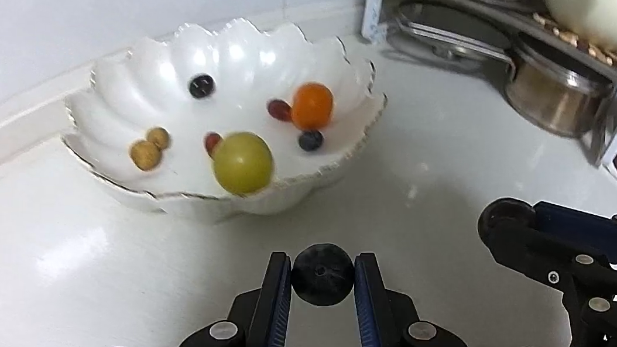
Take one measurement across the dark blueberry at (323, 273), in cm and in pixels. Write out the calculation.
Physical size ≈ 2.2 cm
Edge pixels: (323, 243), (323, 306)
Apparent size = 306 - 243 = 63 px
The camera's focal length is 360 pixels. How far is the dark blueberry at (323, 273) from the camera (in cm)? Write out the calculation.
Distance from the camera = focal length × physical size / apparent size = 360 × 2.2 / 63 = 12.6 cm
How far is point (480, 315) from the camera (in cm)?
23.1
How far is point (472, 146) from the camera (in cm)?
37.7
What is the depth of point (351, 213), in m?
0.29
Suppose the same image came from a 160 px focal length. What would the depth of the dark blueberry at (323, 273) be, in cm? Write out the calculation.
Distance from the camera = focal length × physical size / apparent size = 160 × 2.2 / 63 = 5.6 cm
